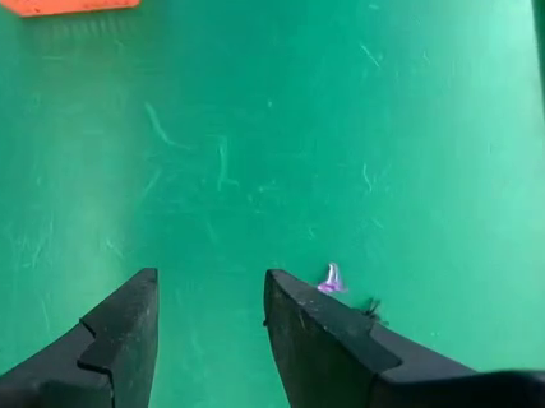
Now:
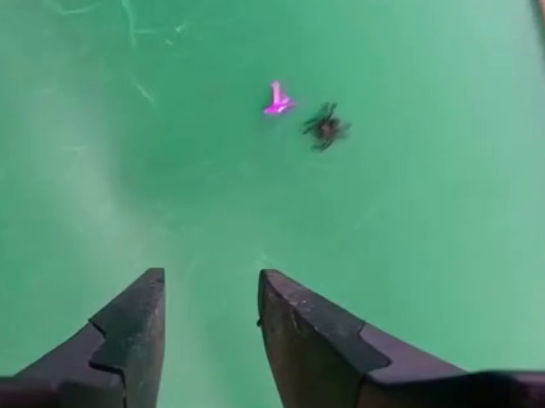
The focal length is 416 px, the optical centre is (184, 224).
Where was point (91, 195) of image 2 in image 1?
hidden
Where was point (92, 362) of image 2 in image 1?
on the gripper
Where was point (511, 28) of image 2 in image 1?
[540, 283]
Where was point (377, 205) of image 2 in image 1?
out of view
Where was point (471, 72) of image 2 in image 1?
[499, 309]
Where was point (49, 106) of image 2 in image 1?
[113, 215]
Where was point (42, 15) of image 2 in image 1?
[138, 138]
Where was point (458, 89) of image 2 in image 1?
[485, 322]
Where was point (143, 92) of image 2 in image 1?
[202, 231]
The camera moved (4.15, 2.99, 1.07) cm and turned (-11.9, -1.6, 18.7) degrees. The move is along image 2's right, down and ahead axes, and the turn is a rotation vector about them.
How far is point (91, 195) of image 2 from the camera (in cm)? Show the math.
Match in image 1: hidden, so can't triangulate
Depth: about 30.5 cm
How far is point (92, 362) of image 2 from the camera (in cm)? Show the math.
Match in image 1: it moves with the camera, so can't triangulate
Depth: about 6.1 cm
